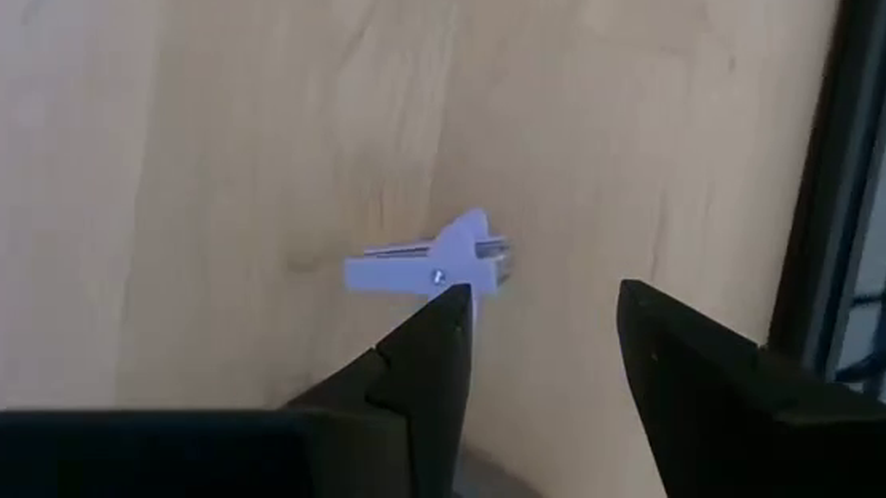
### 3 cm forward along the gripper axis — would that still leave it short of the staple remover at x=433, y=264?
Yep.

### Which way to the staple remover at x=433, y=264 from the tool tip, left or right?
Left.

